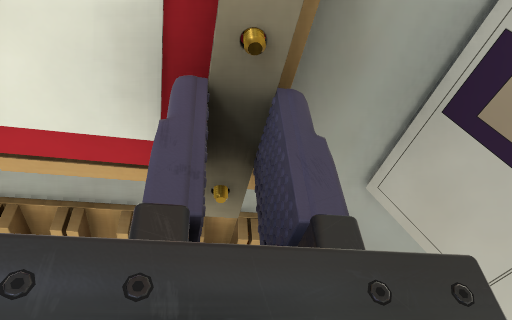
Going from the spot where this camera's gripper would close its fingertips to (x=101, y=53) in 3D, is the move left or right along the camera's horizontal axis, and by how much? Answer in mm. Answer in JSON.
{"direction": "left", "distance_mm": 48}

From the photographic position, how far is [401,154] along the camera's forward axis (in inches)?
9.42

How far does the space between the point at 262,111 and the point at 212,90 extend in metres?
0.019

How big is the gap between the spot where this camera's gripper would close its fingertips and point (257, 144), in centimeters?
1.2

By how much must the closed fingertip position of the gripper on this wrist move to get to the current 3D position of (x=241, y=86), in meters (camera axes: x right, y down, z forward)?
(0.004, -0.011, -0.016)

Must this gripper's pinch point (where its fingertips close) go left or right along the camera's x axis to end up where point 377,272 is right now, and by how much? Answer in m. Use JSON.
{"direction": "right", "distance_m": 0.032}

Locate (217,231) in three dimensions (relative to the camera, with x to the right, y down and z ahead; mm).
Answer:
(-32, 59, 304)

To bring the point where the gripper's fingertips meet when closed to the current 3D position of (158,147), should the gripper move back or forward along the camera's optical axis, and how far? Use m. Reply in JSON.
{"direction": "back", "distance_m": 0.041}

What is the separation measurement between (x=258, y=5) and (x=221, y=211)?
0.312 feet

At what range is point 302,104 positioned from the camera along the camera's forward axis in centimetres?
11.4

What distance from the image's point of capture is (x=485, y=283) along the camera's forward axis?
7.4cm

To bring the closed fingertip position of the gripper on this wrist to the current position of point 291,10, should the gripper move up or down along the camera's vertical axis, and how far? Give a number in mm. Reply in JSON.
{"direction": "up", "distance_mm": 28}

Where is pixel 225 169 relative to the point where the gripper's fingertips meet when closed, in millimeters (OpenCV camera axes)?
(-4, 16, 13)

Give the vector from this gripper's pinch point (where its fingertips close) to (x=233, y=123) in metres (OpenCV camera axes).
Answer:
(0.000, 0.000, -0.004)

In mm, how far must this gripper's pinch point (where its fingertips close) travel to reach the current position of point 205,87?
23

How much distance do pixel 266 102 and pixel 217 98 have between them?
0.053 feet

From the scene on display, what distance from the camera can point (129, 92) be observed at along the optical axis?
0.477ft

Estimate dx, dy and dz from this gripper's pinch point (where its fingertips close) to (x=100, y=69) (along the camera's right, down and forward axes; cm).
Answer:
(-5.0, -2.1, 0.6)

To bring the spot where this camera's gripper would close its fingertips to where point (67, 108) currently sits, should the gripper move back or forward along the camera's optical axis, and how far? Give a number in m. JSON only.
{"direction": "forward", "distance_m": 0.019}

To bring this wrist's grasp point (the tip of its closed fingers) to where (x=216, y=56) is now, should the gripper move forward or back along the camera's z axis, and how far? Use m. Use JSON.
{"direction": "back", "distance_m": 0.024}
